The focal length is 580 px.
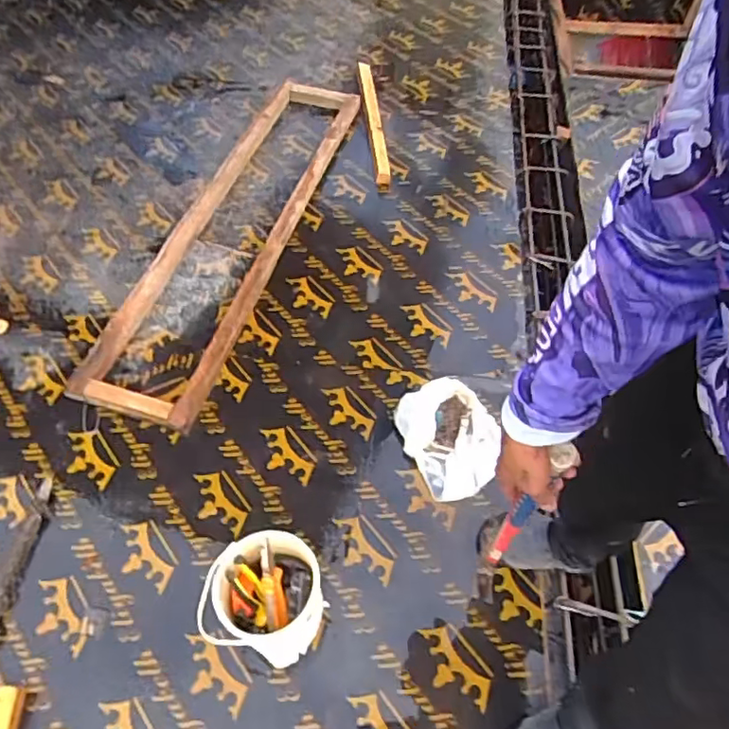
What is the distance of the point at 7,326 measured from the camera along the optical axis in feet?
5.050

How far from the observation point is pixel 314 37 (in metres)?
2.373

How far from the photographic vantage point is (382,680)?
108.0 cm

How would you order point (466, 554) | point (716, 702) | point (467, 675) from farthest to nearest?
1. point (466, 554)
2. point (467, 675)
3. point (716, 702)

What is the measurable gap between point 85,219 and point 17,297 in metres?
0.329

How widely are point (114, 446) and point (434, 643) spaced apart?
826 mm

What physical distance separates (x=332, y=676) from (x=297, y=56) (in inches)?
86.36

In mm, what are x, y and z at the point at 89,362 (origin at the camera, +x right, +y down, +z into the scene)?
(-664, -6, 1389)

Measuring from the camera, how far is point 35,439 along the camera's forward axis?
1336mm

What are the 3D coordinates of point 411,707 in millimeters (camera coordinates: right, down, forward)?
(86, 629, 1055)

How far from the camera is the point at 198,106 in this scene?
2095 mm

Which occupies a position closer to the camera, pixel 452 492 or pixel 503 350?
pixel 452 492

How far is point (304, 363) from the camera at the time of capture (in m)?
1.474

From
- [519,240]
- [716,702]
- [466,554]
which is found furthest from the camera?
[519,240]

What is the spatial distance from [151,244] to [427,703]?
1.398 meters

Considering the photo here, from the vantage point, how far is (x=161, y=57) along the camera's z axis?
233.6cm

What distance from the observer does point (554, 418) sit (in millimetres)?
512

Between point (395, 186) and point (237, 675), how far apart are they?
1.447 m

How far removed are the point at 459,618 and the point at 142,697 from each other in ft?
2.003

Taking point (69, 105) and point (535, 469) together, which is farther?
point (69, 105)

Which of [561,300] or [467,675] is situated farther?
[467,675]

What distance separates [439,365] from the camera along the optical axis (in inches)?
57.92

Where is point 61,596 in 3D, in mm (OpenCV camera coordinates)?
(-605, 464, 1148)
